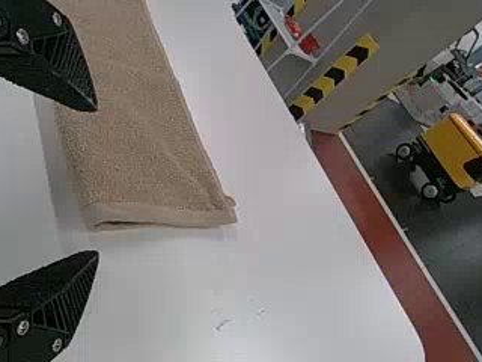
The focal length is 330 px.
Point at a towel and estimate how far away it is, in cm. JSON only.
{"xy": [146, 181], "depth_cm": 31.0}
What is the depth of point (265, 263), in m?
0.356
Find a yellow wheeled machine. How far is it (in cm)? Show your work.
Pixel: (452, 159)
Edges: (430, 128), (466, 189)
Size in the image = √((466 - 430)² + (189 - 128)²) = 71 px
Physical size ≈ 74.7 cm
Distance from the camera = focal length · physical size / size in the image = 330 · 74.7 / 71 = 347.2 cm
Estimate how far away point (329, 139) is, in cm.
299.3
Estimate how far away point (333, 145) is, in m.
2.982
